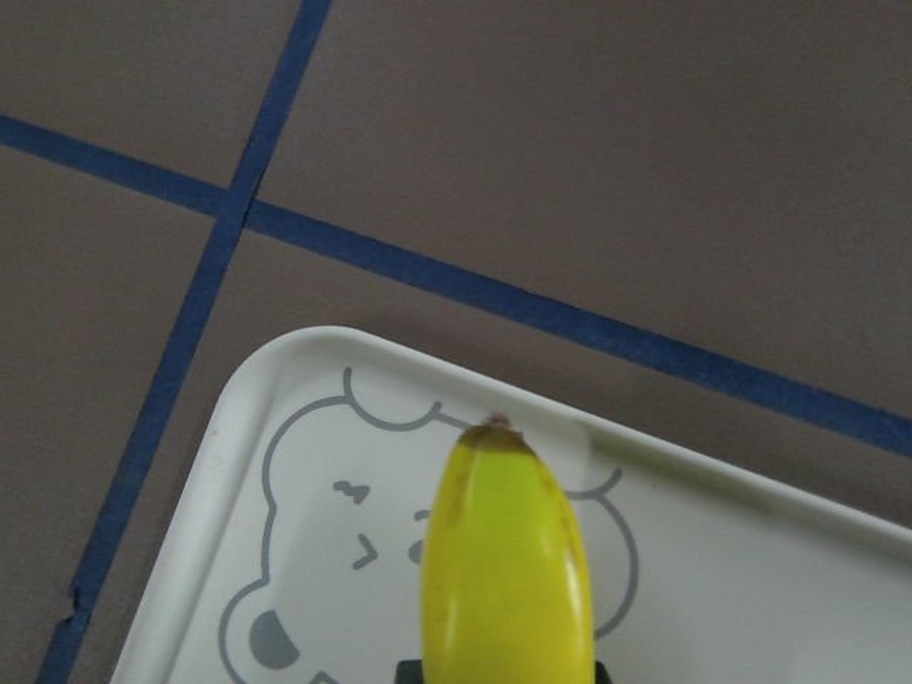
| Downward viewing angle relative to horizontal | 79° |
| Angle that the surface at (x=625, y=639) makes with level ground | 0° |
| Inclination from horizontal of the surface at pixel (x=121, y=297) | 0° |
